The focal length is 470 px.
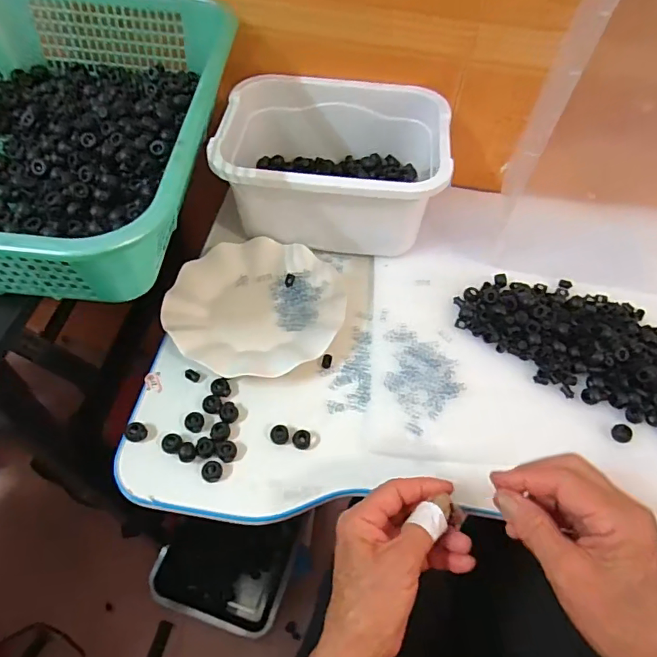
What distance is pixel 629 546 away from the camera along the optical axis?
10.27 inches

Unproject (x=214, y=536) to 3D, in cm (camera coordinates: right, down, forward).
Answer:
(-22.7, 41.4, 93.7)

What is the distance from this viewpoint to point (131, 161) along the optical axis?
443 mm

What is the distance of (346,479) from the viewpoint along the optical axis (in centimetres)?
42.2

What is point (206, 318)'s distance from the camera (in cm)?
50.0

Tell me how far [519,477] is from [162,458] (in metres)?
0.295

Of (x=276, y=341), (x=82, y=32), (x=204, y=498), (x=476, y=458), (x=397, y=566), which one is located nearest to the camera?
(x=397, y=566)

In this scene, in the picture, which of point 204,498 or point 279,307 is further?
point 279,307

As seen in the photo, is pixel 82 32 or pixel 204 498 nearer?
pixel 204 498

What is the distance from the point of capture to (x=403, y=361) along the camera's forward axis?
484 millimetres

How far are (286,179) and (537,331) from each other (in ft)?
1.001

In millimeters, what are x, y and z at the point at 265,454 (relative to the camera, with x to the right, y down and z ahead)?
(-57, 115, 430)

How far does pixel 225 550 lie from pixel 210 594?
0.079 meters

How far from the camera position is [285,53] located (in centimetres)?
57.9

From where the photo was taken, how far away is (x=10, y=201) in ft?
1.409

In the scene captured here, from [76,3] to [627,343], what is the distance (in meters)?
0.704

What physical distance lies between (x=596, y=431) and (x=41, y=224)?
1.831ft

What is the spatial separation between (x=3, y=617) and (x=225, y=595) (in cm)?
59.2

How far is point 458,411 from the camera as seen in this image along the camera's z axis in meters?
0.461

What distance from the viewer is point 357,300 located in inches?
21.08

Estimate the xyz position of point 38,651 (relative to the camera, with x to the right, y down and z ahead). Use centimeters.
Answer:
(-54.3, 60.4, 88.0)

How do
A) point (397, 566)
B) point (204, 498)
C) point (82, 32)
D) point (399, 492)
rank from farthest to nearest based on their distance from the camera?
1. point (82, 32)
2. point (204, 498)
3. point (399, 492)
4. point (397, 566)

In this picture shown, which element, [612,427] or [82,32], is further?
[82,32]
